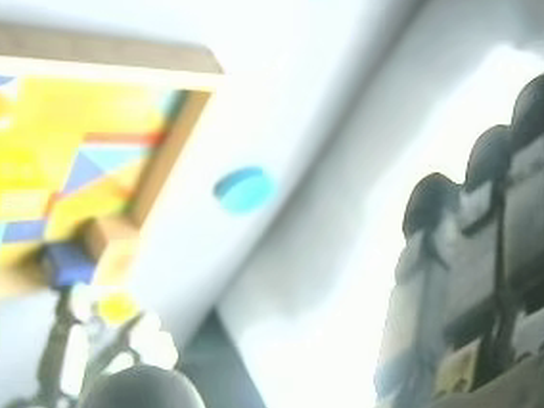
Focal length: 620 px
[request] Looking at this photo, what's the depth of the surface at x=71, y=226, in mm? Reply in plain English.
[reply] The depth of the surface at x=71, y=226 is 420 millimetres.
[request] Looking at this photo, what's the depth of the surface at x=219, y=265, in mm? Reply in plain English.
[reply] The depth of the surface at x=219, y=265 is 562 millimetres.
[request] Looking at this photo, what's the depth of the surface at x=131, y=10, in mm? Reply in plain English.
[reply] The depth of the surface at x=131, y=10 is 342 millimetres.
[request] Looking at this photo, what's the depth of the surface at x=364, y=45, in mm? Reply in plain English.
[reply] The depth of the surface at x=364, y=45 is 432 millimetres.
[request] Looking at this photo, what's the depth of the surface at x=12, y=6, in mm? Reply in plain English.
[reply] The depth of the surface at x=12, y=6 is 316 millimetres.
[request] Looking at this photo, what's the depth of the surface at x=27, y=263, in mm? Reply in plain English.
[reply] The depth of the surface at x=27, y=263 is 429 millimetres.
